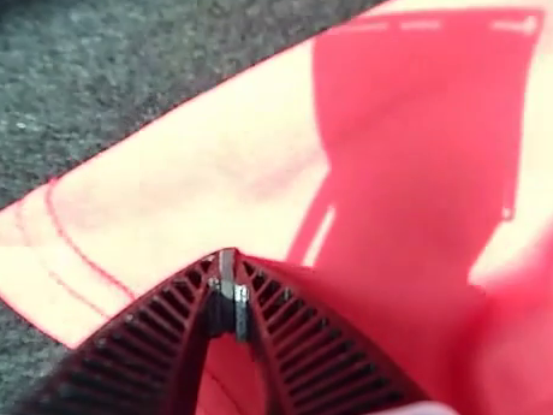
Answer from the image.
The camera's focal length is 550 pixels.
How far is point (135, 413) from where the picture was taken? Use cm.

Looks like 8.2cm.

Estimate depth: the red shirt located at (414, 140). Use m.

Its depth is about 0.122m.

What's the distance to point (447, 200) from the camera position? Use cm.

Looks like 12.7cm.

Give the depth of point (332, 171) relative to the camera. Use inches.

4.9in.

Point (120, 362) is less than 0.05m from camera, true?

No

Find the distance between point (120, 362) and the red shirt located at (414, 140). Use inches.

Approximately 3.0in.

